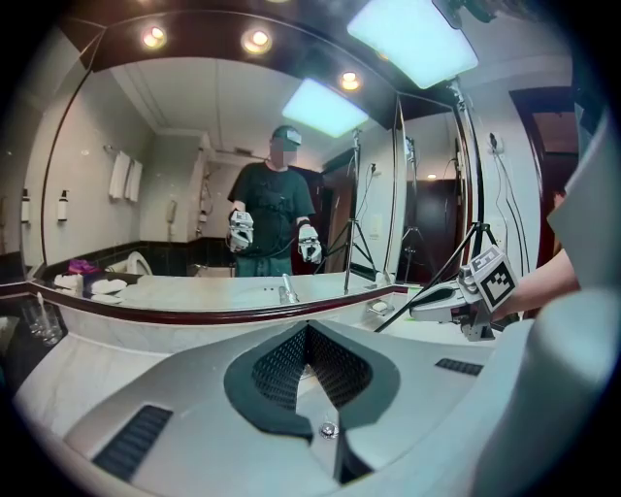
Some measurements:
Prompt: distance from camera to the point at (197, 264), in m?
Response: 1.753 m.

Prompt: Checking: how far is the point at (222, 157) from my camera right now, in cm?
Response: 176.1 cm.

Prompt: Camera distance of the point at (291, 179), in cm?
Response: 89.6 cm.

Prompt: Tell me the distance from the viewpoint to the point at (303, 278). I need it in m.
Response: 1.041 m.

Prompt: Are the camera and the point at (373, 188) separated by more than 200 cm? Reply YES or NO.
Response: NO.

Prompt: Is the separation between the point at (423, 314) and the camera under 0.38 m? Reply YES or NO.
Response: YES.

